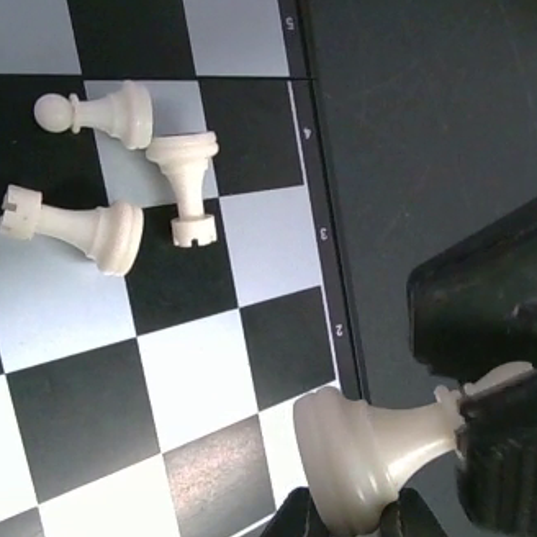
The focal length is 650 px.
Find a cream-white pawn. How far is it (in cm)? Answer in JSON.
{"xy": [121, 115], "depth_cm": 14.5}
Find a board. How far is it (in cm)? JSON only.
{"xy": [81, 451], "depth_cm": 15.2}
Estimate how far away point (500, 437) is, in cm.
6.8
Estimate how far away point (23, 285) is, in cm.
14.3
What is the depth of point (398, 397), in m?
0.252
